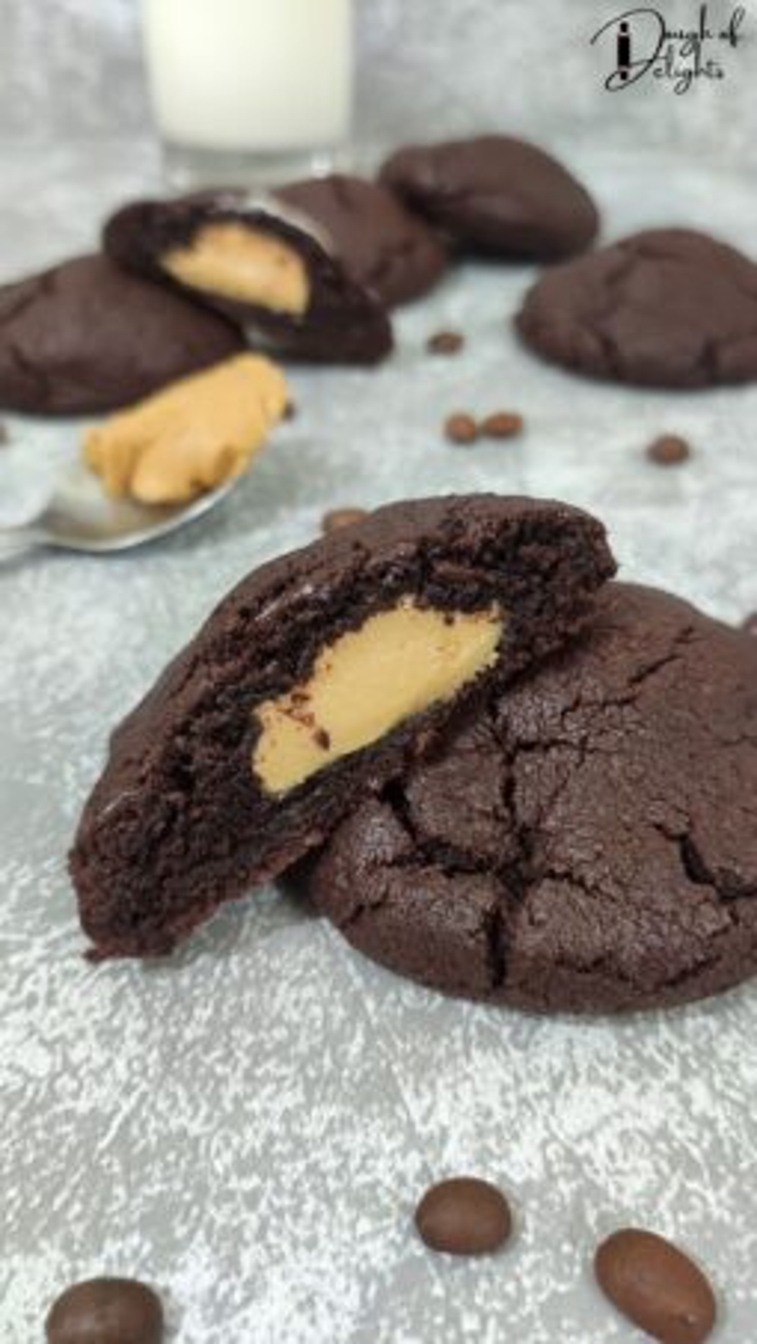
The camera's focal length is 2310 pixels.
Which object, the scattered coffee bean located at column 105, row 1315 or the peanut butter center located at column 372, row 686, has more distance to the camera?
peanut butter center
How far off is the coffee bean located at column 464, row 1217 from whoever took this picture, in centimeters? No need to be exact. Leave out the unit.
23
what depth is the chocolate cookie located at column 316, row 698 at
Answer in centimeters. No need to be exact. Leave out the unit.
26
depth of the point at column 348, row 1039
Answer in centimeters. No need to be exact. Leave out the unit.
26
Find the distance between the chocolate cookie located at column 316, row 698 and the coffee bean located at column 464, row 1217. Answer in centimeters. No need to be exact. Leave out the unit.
6
